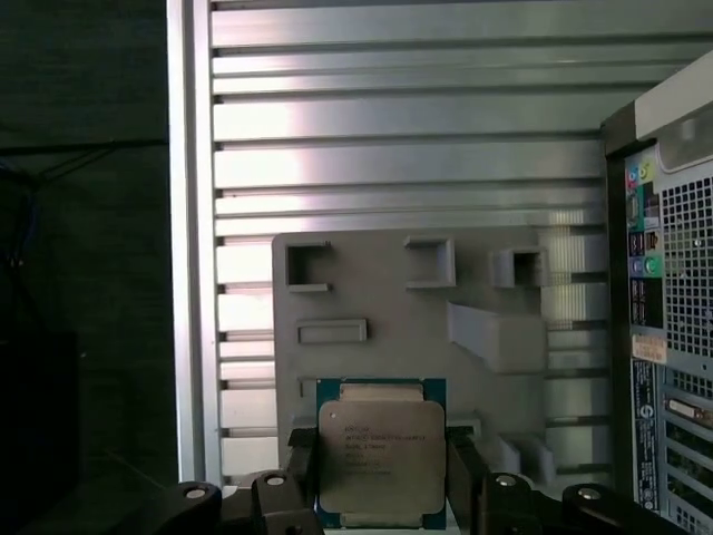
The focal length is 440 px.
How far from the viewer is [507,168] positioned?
36.8 cm

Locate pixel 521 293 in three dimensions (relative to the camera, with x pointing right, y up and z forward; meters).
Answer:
(0.137, -0.018, 0.361)

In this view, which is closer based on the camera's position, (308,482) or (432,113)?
(308,482)

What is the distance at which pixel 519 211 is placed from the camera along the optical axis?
0.368 m

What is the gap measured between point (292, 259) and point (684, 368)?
0.281 meters

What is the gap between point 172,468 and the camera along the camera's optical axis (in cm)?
119.2

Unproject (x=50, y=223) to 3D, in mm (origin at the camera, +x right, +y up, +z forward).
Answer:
(-846, 136, 1219)

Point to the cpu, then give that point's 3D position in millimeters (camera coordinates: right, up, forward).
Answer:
[382,446], at (10, -59, 149)

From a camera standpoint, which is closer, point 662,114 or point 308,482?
point 308,482

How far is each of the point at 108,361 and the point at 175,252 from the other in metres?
1.020

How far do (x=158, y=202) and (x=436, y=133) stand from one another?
1.045 m

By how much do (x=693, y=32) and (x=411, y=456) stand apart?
432 mm

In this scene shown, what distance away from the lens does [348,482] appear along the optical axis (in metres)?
0.149

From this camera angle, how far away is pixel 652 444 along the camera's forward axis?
34.6 cm

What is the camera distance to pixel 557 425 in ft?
1.200

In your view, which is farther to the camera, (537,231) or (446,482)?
(537,231)

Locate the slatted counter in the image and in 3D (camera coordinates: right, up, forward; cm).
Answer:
(391,124), at (3.1, 12.4, 36.9)

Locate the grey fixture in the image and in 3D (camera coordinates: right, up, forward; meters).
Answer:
[379, 302], at (0.020, -0.025, 0.361)

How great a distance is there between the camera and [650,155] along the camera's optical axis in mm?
320

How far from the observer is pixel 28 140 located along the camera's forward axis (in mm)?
1237
